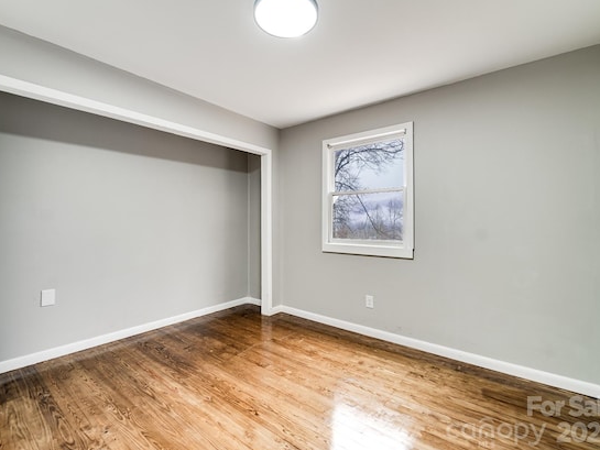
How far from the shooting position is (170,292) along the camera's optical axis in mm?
3459

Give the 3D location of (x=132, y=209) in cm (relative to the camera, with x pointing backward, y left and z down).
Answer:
(-312, 180, -17)

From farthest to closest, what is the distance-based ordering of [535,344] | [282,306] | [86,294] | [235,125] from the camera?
[282,306], [235,125], [86,294], [535,344]

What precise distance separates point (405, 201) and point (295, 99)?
1.52 metres

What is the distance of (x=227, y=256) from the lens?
4.14 metres

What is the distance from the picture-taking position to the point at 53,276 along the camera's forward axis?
2.55 meters

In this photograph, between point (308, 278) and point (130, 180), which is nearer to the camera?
point (130, 180)

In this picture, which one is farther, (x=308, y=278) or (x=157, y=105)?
(x=308, y=278)

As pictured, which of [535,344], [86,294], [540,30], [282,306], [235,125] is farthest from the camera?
[282,306]

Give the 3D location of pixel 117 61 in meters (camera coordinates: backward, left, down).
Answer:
(-2.27, 1.44, -1.29)

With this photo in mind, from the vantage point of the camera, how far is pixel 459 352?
2.67 metres

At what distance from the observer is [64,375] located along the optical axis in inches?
88.8

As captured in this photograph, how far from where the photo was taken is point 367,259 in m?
3.25

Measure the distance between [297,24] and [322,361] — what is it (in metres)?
2.53

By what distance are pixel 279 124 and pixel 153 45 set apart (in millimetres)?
1924

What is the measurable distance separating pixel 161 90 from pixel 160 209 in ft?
4.27

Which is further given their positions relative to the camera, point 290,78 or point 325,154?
point 325,154

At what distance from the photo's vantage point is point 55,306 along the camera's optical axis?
256 cm

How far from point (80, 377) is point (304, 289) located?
238cm

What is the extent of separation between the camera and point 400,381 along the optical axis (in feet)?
7.56

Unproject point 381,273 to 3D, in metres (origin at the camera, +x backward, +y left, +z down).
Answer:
(-3.14, -0.85, 0.51)

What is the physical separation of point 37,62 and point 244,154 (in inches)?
103

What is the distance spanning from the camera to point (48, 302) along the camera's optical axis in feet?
8.28
